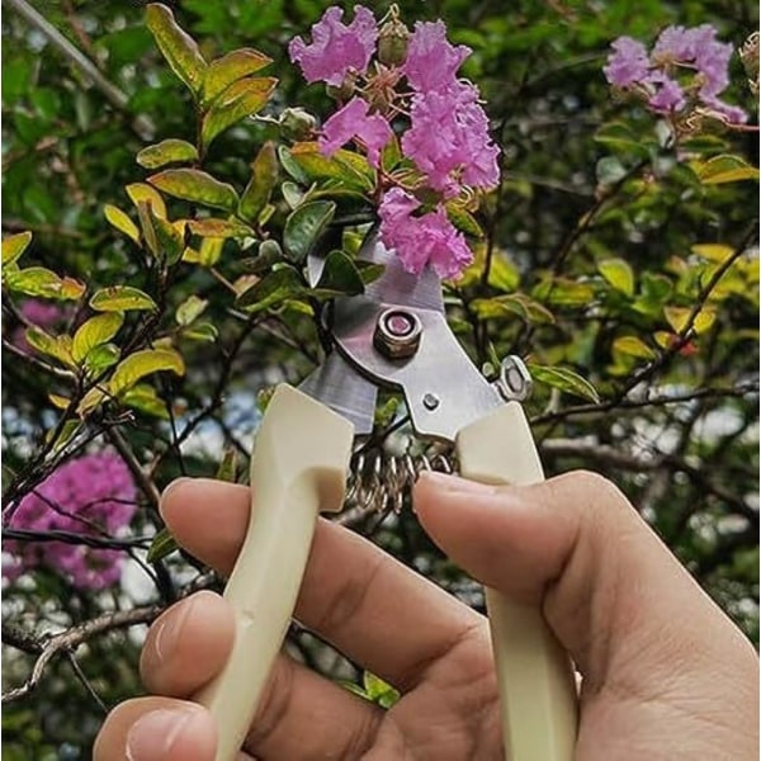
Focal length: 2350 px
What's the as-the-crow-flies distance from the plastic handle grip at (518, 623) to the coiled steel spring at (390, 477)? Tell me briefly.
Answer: Roughly 2.0 inches in a straight line.
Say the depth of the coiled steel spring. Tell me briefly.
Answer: Depth: 22.4 inches.
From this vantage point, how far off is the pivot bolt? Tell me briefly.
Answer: 22.1 inches from the camera.
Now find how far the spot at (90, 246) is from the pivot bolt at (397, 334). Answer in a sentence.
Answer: I get 10.0 inches.
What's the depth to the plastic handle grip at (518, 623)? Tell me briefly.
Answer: Maybe 21.4 inches.
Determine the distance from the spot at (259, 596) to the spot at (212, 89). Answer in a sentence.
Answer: I get 5.3 inches.
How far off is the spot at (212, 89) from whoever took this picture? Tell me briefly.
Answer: Around 23.0 inches.
